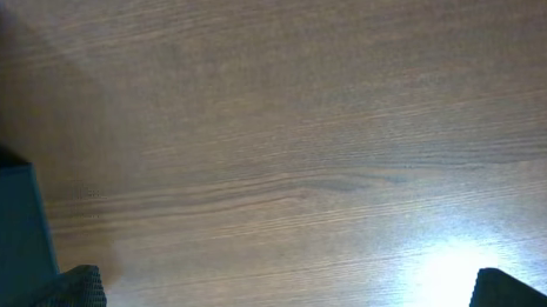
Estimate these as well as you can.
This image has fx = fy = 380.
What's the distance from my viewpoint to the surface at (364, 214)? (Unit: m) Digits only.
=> 0.373
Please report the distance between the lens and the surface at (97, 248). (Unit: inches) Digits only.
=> 15.8
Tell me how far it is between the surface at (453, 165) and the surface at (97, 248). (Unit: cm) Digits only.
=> 36.8
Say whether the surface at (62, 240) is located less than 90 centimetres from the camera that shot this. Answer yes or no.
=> Yes
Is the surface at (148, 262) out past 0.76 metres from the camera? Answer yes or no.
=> No
